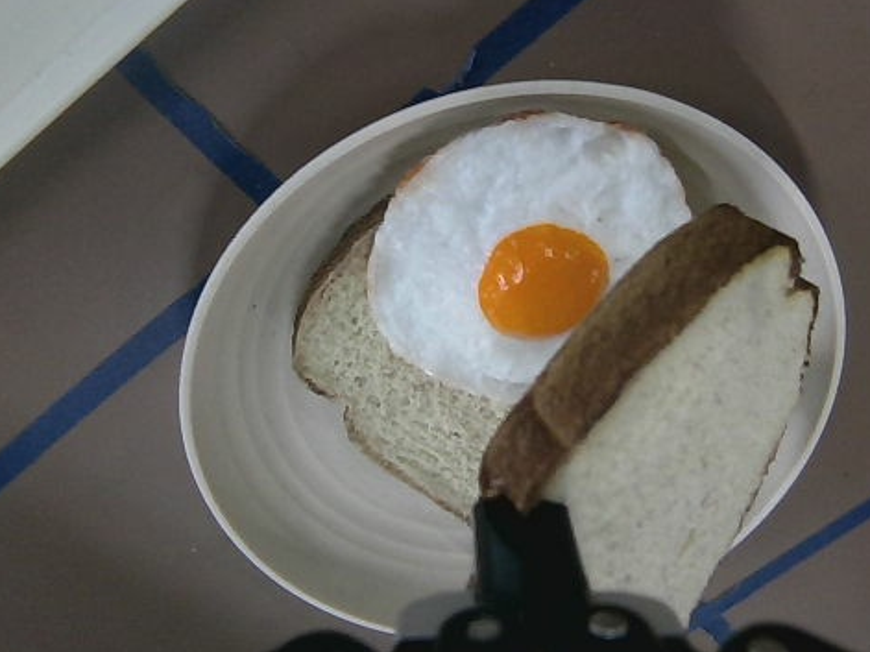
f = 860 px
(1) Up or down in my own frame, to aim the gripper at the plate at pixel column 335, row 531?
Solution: down
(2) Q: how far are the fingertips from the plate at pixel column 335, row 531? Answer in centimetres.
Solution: around 14.2 centimetres
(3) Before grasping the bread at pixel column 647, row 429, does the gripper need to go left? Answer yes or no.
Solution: no
